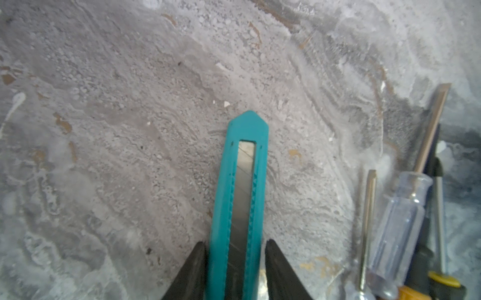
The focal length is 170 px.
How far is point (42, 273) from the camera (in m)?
0.087
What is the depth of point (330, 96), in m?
0.113
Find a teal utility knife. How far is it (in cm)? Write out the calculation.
Position in the image: (236, 234)
Opposite edges: (214, 204), (263, 208)
Size in pixels = √((263 − 214)² + (208 − 204)²) = 49 px
Real size ≈ 2.6 cm
Depth = focal length × real size ÷ size in pixels = 170 × 2.6 ÷ 49 = 9.0 cm
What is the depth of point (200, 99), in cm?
10.1
